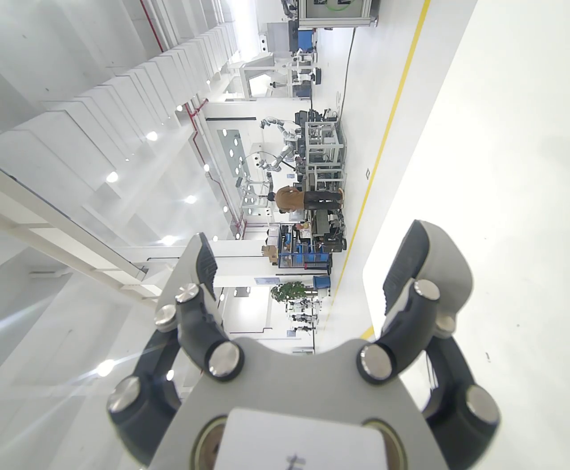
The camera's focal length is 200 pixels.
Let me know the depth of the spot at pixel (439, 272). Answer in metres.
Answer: around 0.081 metres
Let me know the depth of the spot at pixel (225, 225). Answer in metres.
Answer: around 7.328 metres
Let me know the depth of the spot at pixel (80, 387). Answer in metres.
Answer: around 3.539 metres
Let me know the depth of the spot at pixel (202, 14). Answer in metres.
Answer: around 5.269 metres
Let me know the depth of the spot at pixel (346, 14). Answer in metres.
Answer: around 2.325 metres
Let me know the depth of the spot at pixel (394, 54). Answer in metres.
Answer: around 1.931 metres
